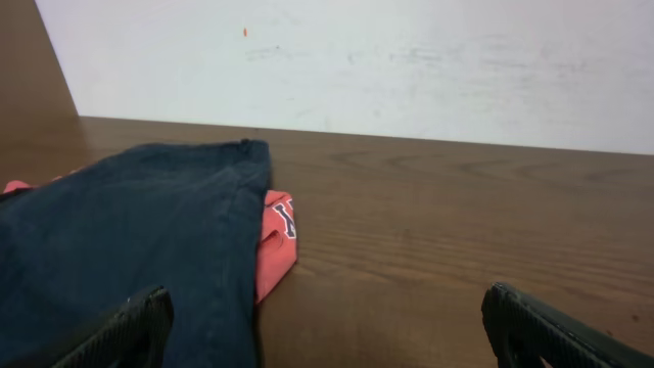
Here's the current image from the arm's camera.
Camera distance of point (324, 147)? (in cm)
About 56.2 cm.
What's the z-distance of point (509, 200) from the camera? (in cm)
About 44.4 cm.
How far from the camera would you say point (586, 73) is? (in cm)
About 52.8 cm.
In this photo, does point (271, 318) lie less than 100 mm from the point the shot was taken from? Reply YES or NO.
NO.
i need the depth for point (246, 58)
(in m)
About 0.566 m.
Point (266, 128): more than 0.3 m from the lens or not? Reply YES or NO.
YES.
